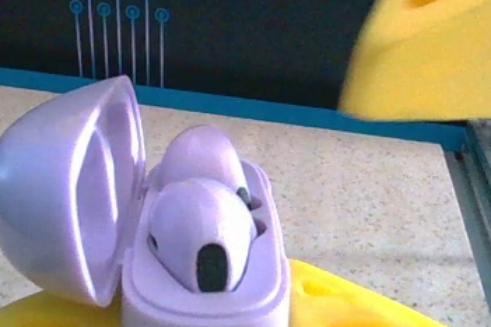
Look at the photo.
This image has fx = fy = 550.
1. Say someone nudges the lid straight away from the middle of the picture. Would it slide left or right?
left
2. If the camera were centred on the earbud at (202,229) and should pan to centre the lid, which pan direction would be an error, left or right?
right
